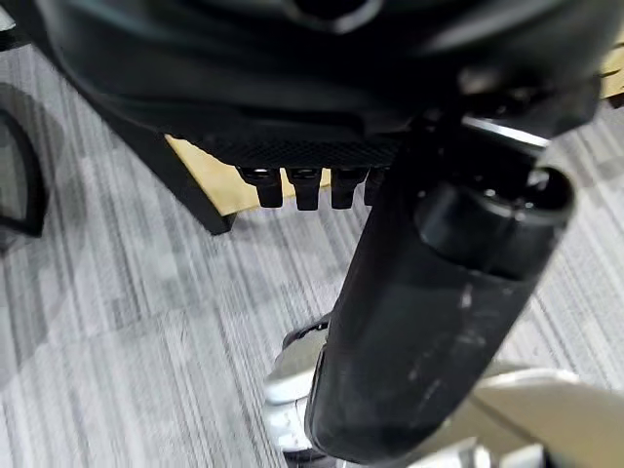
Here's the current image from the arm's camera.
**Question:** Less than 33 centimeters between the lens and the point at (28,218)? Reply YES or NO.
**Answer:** NO

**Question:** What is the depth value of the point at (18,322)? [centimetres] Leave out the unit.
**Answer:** 56.1

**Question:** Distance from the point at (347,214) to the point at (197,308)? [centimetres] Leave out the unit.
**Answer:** 37.6

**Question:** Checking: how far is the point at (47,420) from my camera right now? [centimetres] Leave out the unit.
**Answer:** 52.6

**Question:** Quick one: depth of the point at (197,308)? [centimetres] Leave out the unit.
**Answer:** 59.8

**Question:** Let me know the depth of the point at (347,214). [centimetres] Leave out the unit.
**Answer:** 67.4

